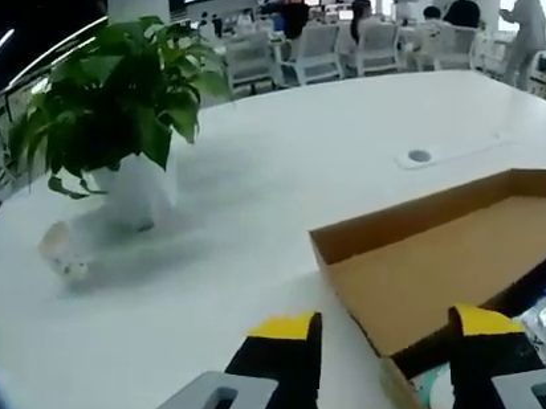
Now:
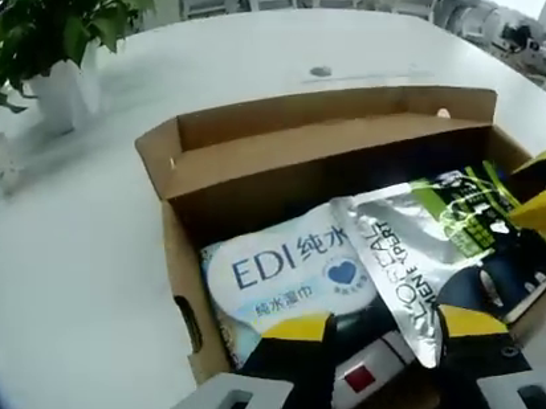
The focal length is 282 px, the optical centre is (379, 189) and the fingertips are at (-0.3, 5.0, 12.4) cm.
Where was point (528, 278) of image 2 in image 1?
out of view
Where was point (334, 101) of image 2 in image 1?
[460, 196]
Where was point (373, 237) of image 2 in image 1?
out of view
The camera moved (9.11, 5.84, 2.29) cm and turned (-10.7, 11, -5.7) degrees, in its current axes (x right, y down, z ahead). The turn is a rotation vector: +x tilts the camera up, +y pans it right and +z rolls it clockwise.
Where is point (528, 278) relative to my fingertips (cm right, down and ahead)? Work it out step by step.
Match in image 1: out of view, so can't triangulate
Depth: about 16.8 cm
Right of the camera: about 10.3 cm
Down from the camera: about 6.2 cm
Offset = (right, down, depth) - fingertips = (10.3, 6.2, 16.8) - (-0.3, 5.0, 12.4) = (10.6, 1.2, 4.4) cm
Between the fingers? no
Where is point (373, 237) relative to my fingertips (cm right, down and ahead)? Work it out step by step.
Match in image 1: out of view, so can't triangulate
Depth: about 16.9 cm
Right of the camera = (x - centre x) * depth / focal length = (373 - 379) * 16.9 / 282 = -0.4 cm
Down from the camera = (y - centre y) * depth / focal length = (237 - 189) * 16.9 / 282 = 2.9 cm
Offset = (right, down, depth) - fingertips = (-0.4, 2.9, 16.9) - (-0.3, 5.0, 12.4) = (-0.1, -2.1, 4.5) cm
Between the fingers? no
